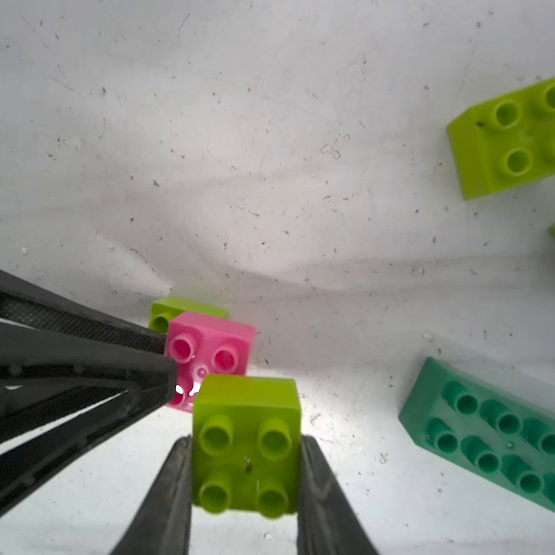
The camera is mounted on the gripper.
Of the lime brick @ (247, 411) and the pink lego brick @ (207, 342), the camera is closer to the lime brick.
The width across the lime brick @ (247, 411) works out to 3.0 centimetres.
